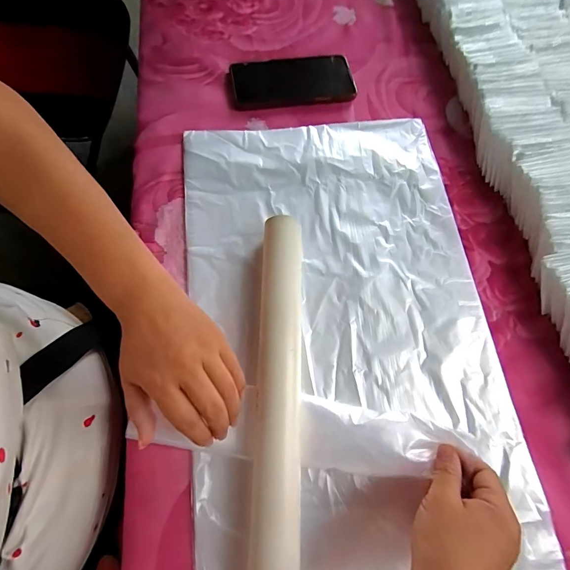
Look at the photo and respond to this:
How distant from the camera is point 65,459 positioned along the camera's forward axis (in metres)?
0.289

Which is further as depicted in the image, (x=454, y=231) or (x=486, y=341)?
(x=454, y=231)

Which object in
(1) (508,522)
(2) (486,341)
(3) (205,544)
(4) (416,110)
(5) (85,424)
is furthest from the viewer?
(4) (416,110)

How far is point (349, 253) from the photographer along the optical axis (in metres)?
0.371

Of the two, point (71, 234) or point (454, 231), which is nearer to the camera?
point (71, 234)

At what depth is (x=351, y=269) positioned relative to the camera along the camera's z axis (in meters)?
0.364

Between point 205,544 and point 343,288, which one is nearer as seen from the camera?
point 205,544

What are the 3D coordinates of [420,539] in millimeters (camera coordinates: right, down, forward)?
(94, 176, 234)

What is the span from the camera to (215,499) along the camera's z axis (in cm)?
29.9

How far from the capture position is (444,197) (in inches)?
15.58

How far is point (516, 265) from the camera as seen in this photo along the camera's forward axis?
37.8 centimetres

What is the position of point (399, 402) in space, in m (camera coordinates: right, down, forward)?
(0.110, 0.112, 0.320)

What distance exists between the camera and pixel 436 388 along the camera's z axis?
328mm

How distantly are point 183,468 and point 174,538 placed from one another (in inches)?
2.06

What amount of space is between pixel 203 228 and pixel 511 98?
1.323 feet

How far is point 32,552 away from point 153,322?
7.86 inches

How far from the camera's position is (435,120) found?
443 mm

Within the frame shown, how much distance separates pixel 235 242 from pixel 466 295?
25.7 centimetres

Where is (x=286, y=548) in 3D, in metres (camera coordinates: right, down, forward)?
(0.001, 0.209, 0.269)

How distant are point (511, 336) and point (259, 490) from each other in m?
0.295

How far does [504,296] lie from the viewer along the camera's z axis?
0.365 meters

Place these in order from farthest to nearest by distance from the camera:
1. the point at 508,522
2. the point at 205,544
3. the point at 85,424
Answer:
the point at 85,424 → the point at 205,544 → the point at 508,522

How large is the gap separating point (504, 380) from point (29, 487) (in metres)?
0.429
